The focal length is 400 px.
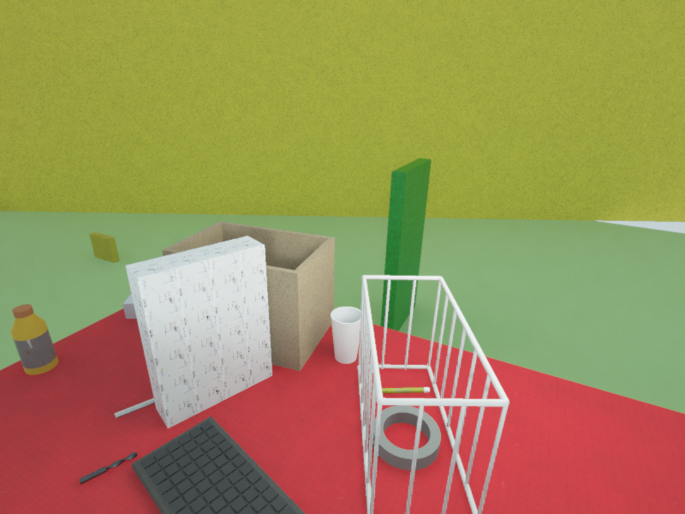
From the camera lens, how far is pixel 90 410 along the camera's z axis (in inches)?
27.42

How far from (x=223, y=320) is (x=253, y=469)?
23.3 cm

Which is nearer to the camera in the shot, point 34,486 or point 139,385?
point 34,486

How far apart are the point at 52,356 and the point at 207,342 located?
1.254ft

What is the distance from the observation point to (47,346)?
30.67 inches

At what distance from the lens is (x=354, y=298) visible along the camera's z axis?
2.660 m

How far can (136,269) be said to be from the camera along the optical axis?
0.579m

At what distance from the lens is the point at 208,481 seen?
1.850 feet

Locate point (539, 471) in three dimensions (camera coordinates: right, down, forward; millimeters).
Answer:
(302, 328, 606)

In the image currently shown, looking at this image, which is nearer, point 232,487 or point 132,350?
point 232,487

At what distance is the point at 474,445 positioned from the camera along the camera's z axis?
1.784 feet

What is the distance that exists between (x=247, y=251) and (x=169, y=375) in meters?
0.233

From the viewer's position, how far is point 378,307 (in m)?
2.554

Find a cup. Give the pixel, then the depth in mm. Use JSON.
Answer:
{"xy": [346, 333], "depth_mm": 791}

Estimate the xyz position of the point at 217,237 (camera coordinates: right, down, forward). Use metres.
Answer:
(-0.301, -0.047, 0.959)

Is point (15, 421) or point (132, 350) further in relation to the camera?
point (132, 350)

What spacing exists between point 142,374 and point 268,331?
0.904 feet

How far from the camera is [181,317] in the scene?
0.616 metres
